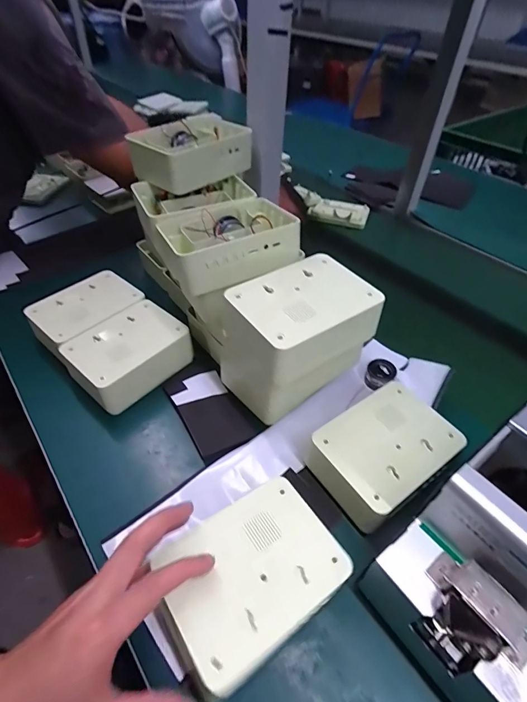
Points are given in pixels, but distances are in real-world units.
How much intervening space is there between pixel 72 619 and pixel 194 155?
468 millimetres

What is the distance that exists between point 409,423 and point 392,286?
1.866 ft

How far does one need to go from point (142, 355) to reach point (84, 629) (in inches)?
11.61

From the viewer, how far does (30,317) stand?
51.7 centimetres

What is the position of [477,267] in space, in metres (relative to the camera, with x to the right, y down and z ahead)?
(0.516, -0.201, 0.912)

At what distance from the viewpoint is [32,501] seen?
3.289 feet

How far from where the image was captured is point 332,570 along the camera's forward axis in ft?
1.018

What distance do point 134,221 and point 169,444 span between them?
56.9 centimetres

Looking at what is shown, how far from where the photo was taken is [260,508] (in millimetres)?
335

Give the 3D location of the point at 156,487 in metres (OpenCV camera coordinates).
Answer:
(-0.118, 0.151, 0.417)

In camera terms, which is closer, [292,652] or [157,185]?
[292,652]

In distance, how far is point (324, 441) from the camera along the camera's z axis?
0.391m

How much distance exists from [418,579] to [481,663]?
0.056 meters

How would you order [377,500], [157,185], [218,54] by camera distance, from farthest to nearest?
[218,54] → [157,185] → [377,500]

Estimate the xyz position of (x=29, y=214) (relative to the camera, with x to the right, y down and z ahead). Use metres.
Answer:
(-0.470, -0.275, 0.759)

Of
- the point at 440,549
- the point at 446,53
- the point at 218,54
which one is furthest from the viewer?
the point at 218,54

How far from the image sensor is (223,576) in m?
0.293

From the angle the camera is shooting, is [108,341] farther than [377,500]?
Yes

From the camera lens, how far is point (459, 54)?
671mm

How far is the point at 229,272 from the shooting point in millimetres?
404

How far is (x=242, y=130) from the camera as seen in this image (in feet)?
1.664

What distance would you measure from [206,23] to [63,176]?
129.6 centimetres
